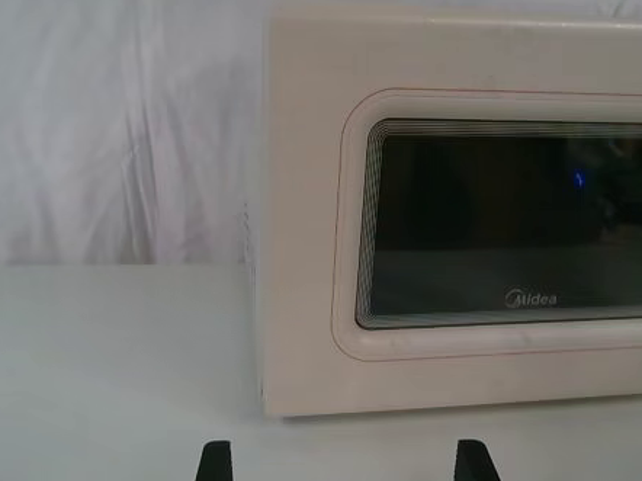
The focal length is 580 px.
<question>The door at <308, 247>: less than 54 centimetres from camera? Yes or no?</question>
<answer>yes</answer>
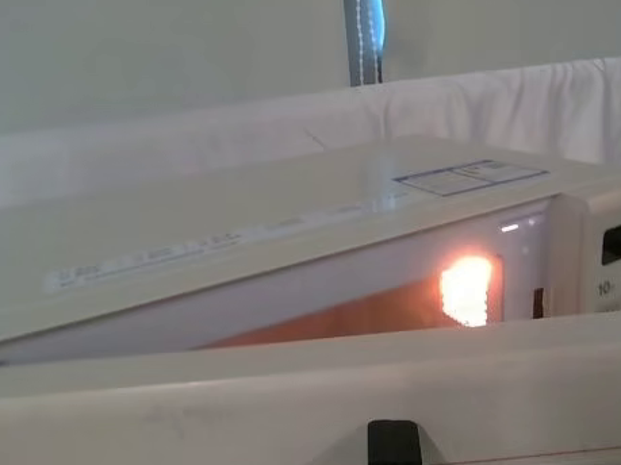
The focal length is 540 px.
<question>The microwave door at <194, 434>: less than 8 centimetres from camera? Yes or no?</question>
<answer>no</answer>
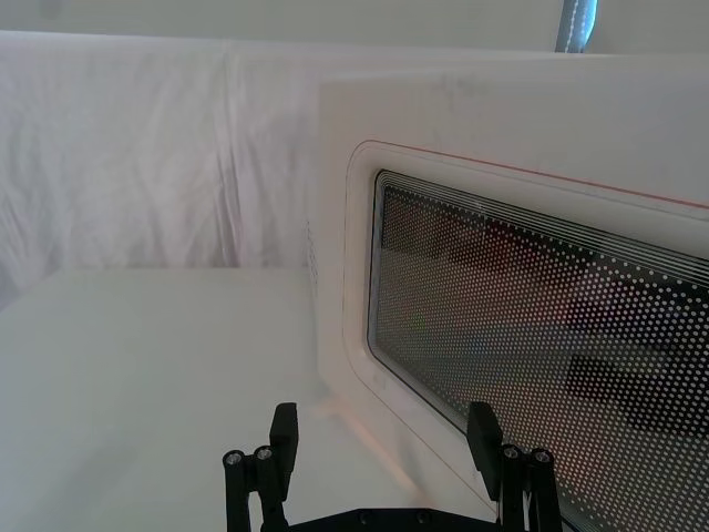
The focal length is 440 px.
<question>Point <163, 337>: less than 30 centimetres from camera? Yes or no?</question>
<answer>no</answer>
